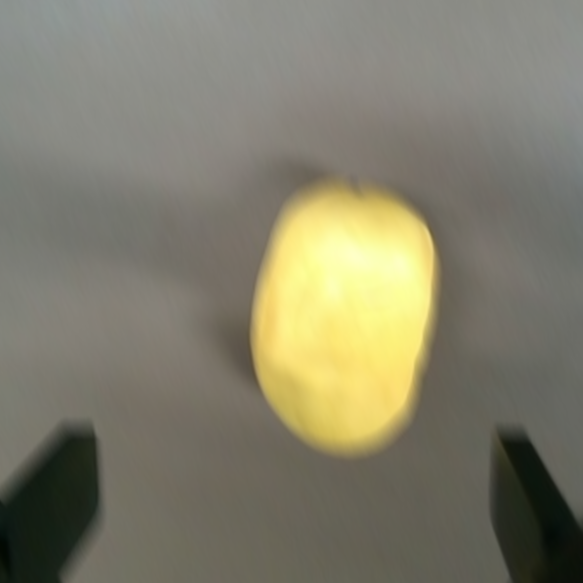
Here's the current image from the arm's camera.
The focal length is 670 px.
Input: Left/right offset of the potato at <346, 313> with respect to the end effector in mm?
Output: 13 to the right
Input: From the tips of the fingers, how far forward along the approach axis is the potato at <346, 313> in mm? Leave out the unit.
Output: 36
